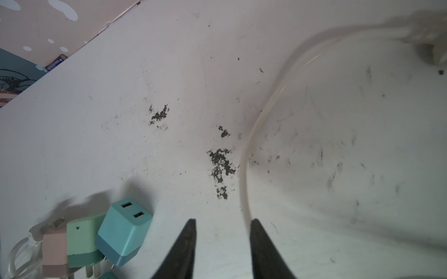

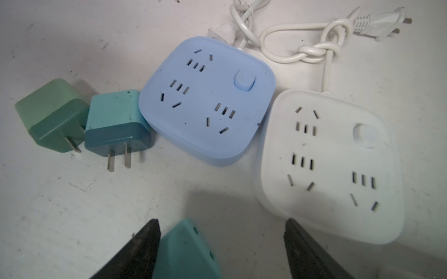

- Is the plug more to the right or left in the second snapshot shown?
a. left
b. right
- a.
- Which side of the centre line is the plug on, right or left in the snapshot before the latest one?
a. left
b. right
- a.
